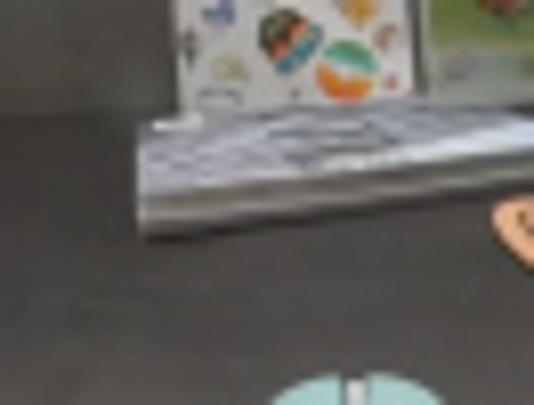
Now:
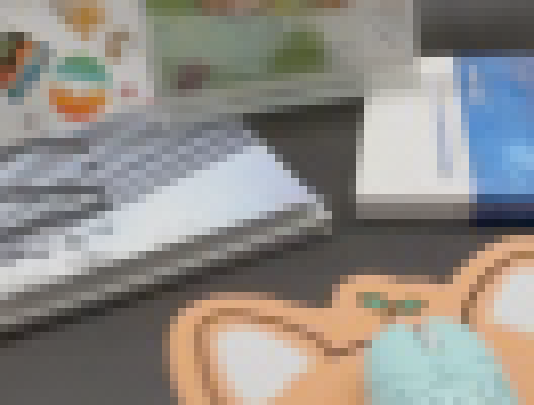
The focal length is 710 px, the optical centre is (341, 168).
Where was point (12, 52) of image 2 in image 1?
[286, 28]
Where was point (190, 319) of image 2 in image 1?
[509, 209]
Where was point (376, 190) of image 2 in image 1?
out of view
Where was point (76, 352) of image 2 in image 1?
[396, 229]
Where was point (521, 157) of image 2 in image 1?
out of view
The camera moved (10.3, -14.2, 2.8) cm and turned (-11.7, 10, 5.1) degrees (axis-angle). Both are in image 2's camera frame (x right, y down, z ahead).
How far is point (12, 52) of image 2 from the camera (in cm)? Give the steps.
Match in image 1: (286, 28)
Lens distortion: too large to triangulate
Estimated depth ≈ 54.2 cm
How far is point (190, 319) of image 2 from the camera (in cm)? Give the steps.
Match in image 1: (509, 209)
Lens distortion: too large to triangulate
Estimated depth ≈ 36.4 cm
